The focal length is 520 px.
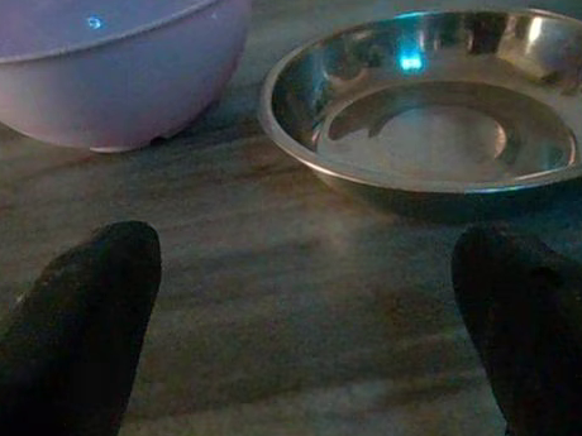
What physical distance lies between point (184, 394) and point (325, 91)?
14.4 centimetres

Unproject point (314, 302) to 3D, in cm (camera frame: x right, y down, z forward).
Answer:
(0.7, 2.5, 15.2)

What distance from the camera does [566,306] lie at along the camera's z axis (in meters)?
0.068

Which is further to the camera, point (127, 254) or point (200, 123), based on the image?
point (200, 123)

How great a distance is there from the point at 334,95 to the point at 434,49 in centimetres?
5.0

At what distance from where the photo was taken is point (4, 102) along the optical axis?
0.621 ft

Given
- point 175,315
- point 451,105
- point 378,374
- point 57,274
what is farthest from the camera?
point 451,105

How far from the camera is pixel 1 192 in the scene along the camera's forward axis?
224 millimetres

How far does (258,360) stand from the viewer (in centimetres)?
13.9

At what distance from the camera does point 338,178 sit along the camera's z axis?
152 millimetres

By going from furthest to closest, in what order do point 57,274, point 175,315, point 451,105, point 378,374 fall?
point 451,105
point 175,315
point 378,374
point 57,274

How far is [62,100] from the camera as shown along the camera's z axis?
0.609ft

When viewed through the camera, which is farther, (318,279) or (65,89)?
(65,89)

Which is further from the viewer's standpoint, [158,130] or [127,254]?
[158,130]

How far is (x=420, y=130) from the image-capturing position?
0.680 feet

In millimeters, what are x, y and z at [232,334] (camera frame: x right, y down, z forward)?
(-17, 34, 147)

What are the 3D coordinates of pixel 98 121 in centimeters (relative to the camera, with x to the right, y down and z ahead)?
(-7.6, -3.8, 20.0)

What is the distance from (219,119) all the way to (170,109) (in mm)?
34

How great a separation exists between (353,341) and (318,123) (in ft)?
0.357

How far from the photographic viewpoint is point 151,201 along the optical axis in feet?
0.662

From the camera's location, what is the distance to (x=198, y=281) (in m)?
0.165

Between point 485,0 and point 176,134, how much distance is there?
216 millimetres

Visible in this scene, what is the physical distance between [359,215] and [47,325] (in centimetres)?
12.9
